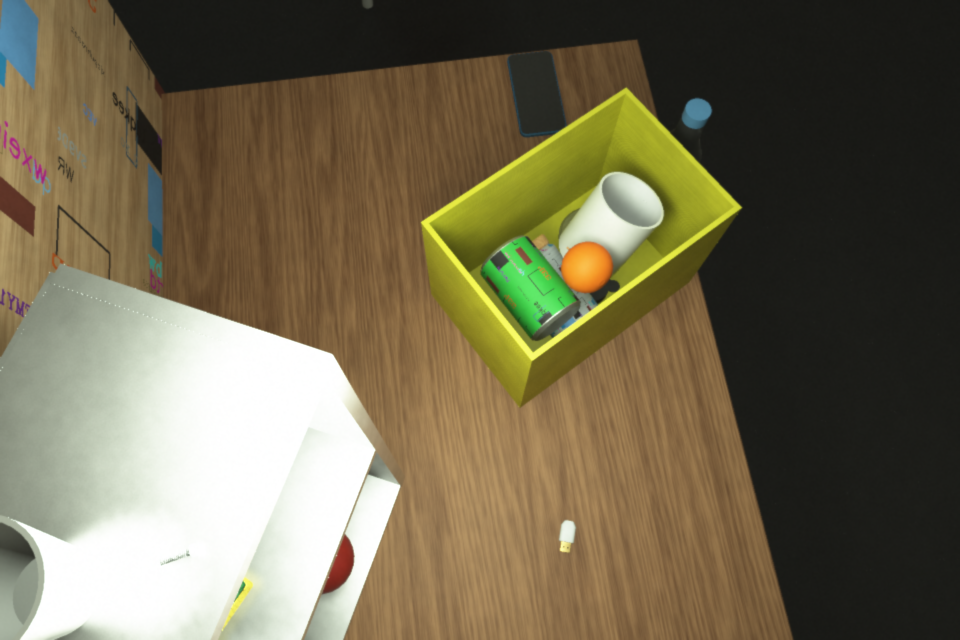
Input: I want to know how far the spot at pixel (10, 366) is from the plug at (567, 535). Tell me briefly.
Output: roughly 661 mm
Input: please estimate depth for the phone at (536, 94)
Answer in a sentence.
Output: The depth is 1157 mm.
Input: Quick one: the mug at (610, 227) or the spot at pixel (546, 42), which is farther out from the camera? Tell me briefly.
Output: Looks like the spot at pixel (546, 42).
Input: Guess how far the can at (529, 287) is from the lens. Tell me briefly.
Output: Looks like 880 mm.
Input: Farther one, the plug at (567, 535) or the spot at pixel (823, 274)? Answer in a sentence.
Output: It's the spot at pixel (823, 274).
